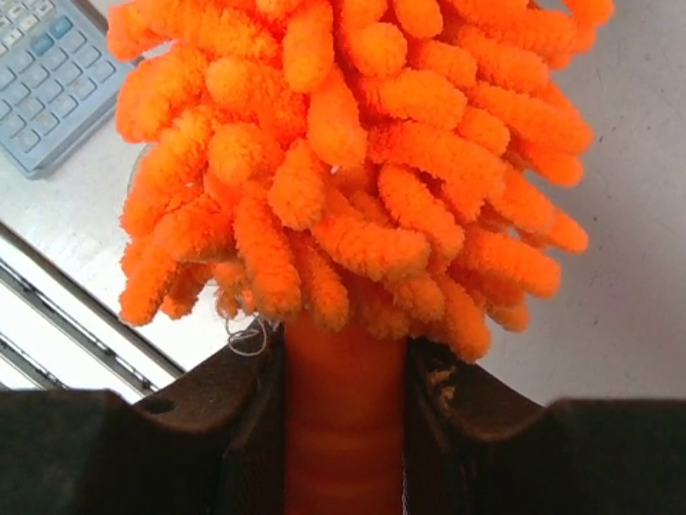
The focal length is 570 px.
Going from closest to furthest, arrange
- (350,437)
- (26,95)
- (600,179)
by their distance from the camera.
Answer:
(350,437), (26,95), (600,179)

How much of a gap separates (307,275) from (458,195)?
30mm

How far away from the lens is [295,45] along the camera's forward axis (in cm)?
8.7

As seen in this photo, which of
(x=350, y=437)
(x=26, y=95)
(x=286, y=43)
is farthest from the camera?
(x=26, y=95)

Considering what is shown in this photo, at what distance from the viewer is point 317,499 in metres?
0.11

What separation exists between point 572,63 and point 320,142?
0.906 ft

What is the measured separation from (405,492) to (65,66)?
27.5cm

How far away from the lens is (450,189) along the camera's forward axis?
0.329 feet

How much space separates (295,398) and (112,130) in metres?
0.24

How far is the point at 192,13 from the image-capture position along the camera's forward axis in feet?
0.29

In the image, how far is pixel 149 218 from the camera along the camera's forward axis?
0.318ft

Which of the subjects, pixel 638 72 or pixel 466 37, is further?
pixel 638 72

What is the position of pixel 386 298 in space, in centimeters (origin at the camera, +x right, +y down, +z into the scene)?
(0.8, 0.7, 10.3)

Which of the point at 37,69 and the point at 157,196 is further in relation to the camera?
the point at 37,69

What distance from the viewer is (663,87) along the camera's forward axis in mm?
314

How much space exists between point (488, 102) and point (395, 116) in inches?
0.70

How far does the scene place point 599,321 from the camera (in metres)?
0.31

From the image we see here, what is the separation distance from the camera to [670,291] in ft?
1.03

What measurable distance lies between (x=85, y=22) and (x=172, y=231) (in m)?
0.25

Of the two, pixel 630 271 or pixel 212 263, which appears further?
pixel 630 271

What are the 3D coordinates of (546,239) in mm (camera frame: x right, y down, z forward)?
(41, -4, 113)

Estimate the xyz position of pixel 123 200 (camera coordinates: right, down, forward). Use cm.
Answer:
(-11.8, -3.0, 30.5)

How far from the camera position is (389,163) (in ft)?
0.33
